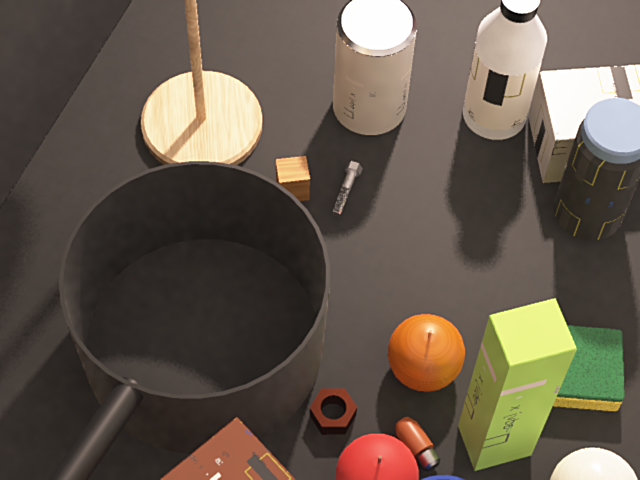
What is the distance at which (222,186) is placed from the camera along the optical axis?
1069mm

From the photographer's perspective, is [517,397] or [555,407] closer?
[517,397]

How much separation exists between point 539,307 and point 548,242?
258mm

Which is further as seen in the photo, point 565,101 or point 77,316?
point 565,101

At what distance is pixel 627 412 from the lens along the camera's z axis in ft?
3.519

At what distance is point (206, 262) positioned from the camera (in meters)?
1.128

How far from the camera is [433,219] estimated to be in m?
1.159

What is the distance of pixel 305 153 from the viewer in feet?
3.904

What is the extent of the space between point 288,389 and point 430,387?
0.117 meters

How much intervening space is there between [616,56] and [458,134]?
176 millimetres

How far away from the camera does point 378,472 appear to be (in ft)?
3.226

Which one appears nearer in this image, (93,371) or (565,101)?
(93,371)

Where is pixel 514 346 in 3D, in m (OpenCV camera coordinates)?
(0.128, 0.070, 0.885)

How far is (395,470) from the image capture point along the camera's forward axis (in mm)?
986

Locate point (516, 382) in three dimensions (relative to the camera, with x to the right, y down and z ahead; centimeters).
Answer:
(13.2, 9.6, 90.6)

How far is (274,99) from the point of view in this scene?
1.219m

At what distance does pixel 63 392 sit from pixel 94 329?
0.058 m

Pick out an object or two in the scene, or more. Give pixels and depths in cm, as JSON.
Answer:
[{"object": "block", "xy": [294, 176], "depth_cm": 113.8}, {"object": "jar", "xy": [600, 170], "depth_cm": 105.6}]
